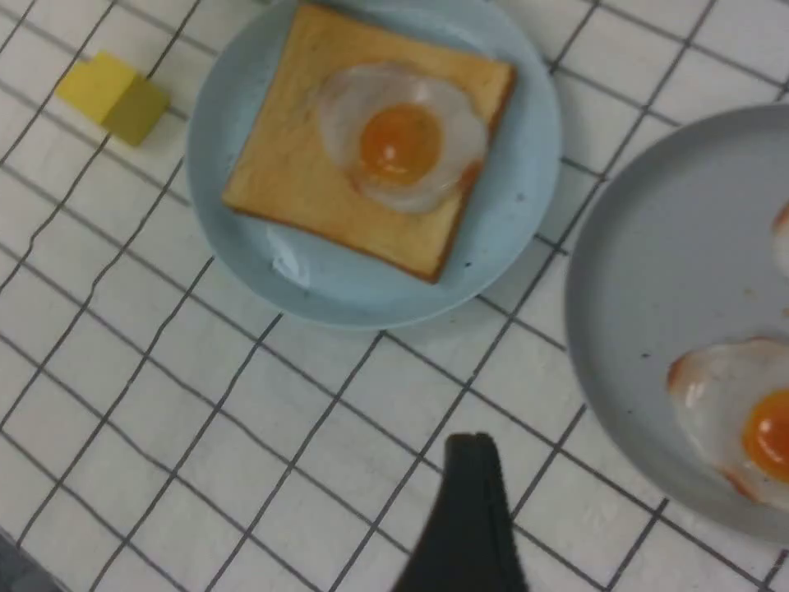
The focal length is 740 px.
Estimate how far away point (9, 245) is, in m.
0.421
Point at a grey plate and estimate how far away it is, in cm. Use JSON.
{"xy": [675, 289], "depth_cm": 33.4}
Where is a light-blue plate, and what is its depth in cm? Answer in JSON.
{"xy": [321, 282], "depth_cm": 37.4}
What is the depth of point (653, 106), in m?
0.355
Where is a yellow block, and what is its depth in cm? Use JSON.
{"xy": [103, 87], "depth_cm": 38.6}
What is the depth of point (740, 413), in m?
0.313
